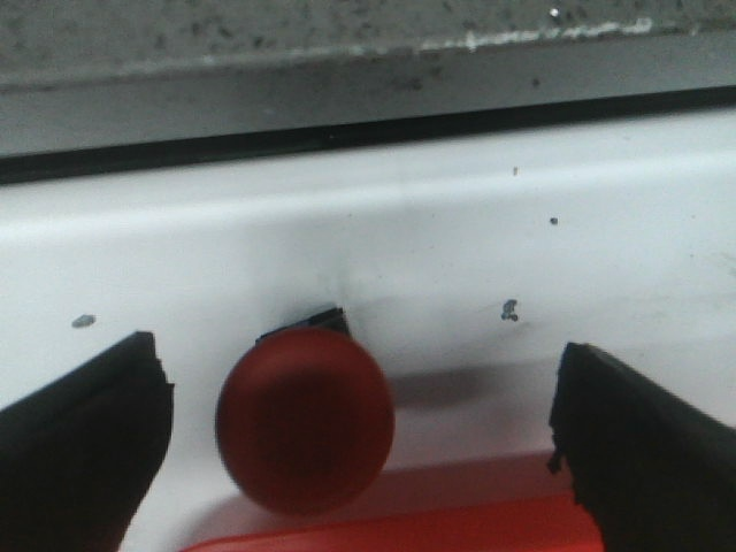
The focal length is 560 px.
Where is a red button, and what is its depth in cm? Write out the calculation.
Pixel: (305, 408)
Edge pixels: (305, 329), (305, 513)
Size in pixels = 513 − 329 = 184 px
Real size ≈ 3.8 cm
Distance = focal length × real size / size in pixels = 560 × 3.8 / 184 = 11.6 cm
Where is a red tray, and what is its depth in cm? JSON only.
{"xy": [547, 523], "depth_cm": 15.9}
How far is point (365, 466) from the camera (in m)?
0.12
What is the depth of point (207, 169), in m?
0.20
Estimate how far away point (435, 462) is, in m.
0.19
